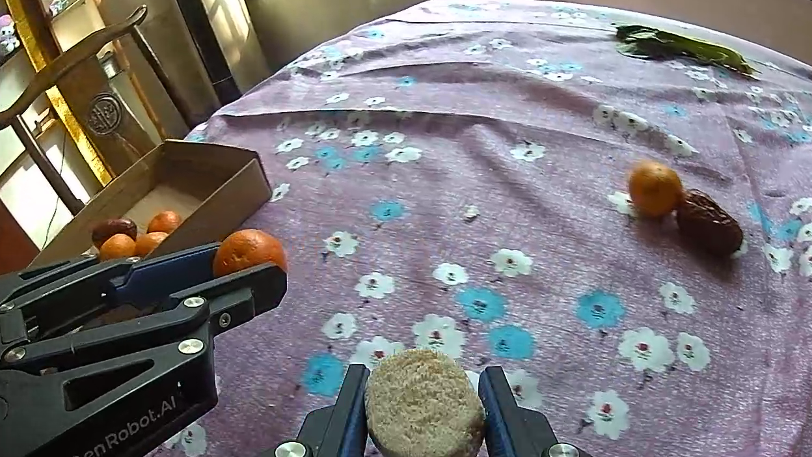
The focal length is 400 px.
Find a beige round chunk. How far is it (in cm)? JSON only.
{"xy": [425, 418], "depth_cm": 9.5}
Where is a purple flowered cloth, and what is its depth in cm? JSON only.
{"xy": [451, 153], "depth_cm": 28.5}
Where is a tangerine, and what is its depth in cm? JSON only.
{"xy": [653, 185], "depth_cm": 19.0}
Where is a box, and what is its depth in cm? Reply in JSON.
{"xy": [190, 182], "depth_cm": 34.3}
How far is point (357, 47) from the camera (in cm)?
51.7
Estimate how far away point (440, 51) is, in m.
0.446
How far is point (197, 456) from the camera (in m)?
0.161
